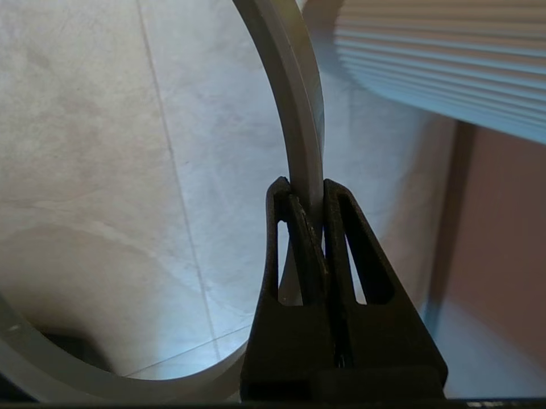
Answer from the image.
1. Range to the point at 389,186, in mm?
717 millimeters
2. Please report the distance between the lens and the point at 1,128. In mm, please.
414 millimeters
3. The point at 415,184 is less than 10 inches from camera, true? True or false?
False
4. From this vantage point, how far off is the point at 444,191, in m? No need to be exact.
0.80 meters
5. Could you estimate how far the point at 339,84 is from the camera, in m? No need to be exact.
0.58 meters
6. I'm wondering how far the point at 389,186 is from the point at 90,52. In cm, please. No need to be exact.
55 centimeters
